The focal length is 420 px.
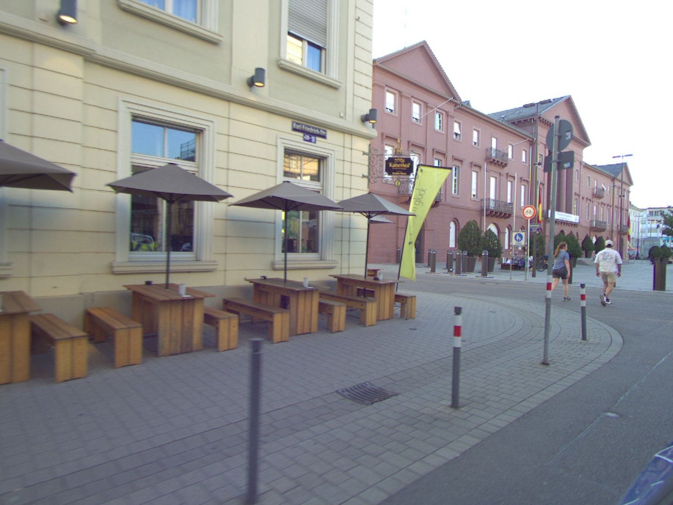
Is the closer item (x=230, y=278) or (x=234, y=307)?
(x=234, y=307)

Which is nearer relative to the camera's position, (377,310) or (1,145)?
(1,145)

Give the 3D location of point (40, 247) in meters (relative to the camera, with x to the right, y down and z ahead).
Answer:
(-3.99, -0.06, 5.59)

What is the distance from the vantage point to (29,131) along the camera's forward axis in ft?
17.9

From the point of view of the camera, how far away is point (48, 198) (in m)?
5.64

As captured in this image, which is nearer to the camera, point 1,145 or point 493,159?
point 1,145

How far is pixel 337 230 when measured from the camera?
9473mm

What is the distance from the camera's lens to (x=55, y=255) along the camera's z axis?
18.7ft

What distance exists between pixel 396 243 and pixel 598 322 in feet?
78.3

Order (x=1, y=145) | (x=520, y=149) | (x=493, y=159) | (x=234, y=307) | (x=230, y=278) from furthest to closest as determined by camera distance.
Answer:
(x=520, y=149) → (x=493, y=159) → (x=230, y=278) → (x=234, y=307) → (x=1, y=145)

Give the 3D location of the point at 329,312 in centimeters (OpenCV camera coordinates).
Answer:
(-12, 99, 724)

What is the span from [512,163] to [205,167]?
1811 inches

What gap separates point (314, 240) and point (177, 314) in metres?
4.78

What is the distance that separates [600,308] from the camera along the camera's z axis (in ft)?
34.4

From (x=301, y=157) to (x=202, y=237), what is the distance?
2876 millimetres

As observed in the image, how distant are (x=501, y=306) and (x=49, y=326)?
375 inches

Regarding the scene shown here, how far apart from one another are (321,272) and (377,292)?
1.59 m

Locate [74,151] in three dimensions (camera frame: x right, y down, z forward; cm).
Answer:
(-369, -137, 582)

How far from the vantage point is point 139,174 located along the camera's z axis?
5.24m

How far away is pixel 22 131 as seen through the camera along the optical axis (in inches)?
213

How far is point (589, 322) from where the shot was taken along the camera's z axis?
8649 mm

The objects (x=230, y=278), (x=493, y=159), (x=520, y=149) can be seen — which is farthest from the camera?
(x=520, y=149)

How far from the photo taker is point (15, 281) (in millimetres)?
5436
